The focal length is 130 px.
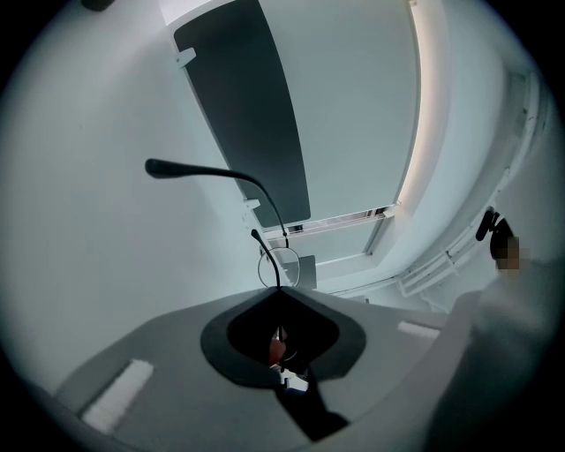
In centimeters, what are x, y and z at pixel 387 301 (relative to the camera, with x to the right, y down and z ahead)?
(197.5, 147.2, 194.6)

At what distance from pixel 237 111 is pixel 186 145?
0.562 feet

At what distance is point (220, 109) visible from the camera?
283mm

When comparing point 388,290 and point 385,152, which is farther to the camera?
point 388,290

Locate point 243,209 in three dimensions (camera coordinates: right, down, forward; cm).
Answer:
(-15.7, -5.8, 50.4)

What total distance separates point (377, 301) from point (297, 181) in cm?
281.4

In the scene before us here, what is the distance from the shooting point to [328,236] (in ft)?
4.020

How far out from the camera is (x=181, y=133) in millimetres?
222

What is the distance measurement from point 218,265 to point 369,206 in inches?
40.98

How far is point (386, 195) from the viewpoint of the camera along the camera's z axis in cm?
83.3

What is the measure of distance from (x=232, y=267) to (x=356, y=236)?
125.7 cm

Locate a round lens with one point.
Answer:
(287, 263)

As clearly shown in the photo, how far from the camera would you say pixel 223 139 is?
0.349 metres

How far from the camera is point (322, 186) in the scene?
0.772 metres

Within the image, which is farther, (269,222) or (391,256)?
(391,256)

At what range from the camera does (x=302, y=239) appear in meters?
1.243

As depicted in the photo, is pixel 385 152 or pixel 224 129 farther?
pixel 385 152

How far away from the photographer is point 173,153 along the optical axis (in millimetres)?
204
